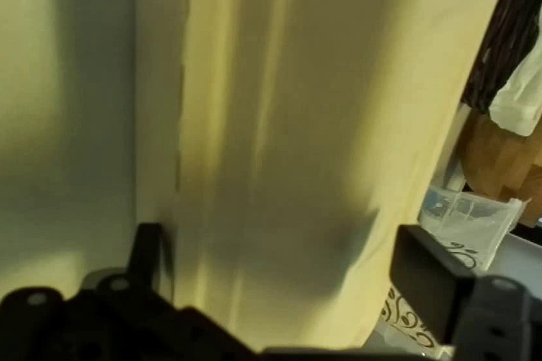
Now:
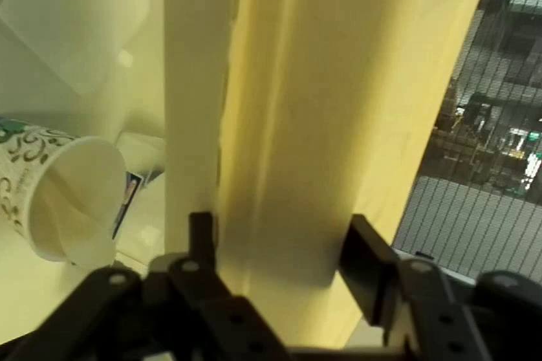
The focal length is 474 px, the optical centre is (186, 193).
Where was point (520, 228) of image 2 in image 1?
out of view
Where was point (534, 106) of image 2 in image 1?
out of view
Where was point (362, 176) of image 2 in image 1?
moved
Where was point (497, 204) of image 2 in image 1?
out of view
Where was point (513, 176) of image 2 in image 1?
out of view
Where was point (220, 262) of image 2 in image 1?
moved
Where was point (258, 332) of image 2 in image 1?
on the gripper
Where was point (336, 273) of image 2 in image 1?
moved
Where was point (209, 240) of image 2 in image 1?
on the gripper
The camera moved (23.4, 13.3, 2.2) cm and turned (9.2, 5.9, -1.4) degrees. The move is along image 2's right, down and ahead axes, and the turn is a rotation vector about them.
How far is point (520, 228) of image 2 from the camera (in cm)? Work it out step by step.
In image 1: out of view, so can't triangulate
Depth ≈ 109.4 cm
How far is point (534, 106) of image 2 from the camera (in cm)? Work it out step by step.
In image 1: out of view, so can't triangulate
Depth ≈ 103.4 cm
